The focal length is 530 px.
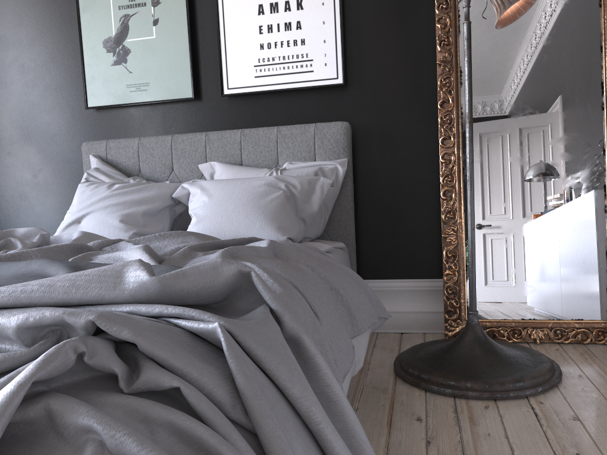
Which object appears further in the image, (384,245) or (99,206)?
(384,245)

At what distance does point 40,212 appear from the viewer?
3754 mm

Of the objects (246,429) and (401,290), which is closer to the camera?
(246,429)

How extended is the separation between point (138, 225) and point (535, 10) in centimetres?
246

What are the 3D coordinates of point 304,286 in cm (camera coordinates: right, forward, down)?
(1, 180, 17)

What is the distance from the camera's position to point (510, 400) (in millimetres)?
2176

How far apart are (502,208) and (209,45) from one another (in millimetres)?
2061

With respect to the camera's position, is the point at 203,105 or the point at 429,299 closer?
the point at 429,299

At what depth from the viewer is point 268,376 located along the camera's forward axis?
1.01 m

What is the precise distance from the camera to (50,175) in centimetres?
370

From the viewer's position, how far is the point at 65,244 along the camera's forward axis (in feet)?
6.55

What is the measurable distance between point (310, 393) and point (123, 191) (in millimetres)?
2220

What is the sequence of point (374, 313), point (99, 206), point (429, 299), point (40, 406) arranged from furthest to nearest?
point (429, 299)
point (99, 206)
point (374, 313)
point (40, 406)

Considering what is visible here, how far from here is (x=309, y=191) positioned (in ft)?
9.14

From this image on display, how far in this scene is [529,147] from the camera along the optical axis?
2.90m

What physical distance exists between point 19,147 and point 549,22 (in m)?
3.51

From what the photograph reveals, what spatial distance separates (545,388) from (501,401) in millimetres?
221

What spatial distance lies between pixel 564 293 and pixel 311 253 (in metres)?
1.54

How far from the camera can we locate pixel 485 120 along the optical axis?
2.95 meters

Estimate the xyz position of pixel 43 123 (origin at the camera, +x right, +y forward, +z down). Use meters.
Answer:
(-1.82, 3.67, -0.80)

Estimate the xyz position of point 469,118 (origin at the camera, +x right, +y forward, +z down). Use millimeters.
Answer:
(765, 2425, -550)

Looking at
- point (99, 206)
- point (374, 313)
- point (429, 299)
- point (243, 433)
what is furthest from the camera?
point (429, 299)

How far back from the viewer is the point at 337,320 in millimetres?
1793
